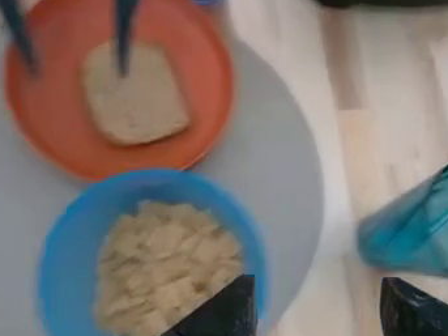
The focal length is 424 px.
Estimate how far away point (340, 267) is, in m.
0.428
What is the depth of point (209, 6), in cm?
42.6
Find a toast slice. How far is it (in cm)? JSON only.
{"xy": [131, 95], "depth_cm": 38.7}
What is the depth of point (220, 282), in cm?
37.3
